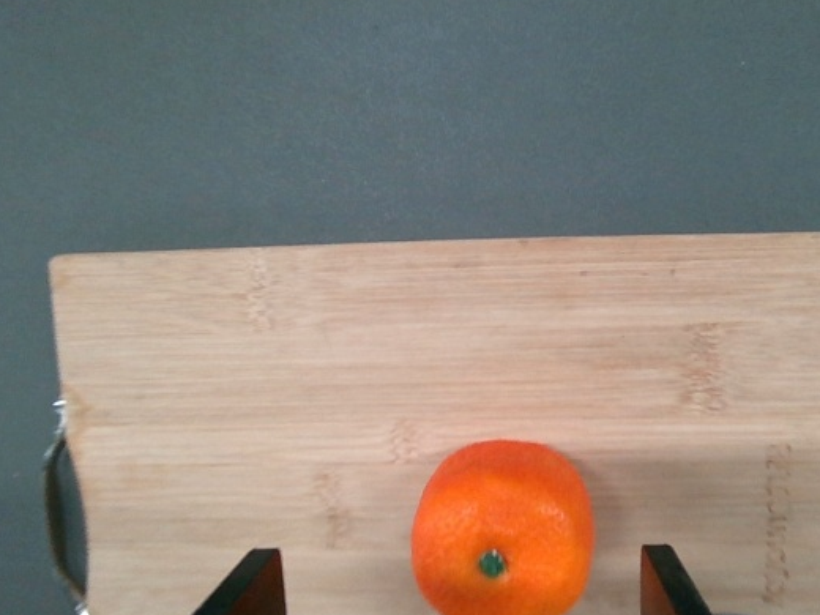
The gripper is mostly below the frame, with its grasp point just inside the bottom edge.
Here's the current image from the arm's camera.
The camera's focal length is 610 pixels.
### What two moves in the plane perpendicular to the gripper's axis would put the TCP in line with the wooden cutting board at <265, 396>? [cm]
To line the gripper up with the wooden cutting board at <265, 396> in its own frame, it should move 9.1 centimeters left and 3.6 centimeters up.

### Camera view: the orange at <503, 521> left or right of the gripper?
Pretty sure it's right.

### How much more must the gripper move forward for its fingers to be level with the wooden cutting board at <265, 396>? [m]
Something like 0.100 meters.

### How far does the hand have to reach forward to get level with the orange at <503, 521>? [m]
The orange at <503, 521>: 0.038 meters.

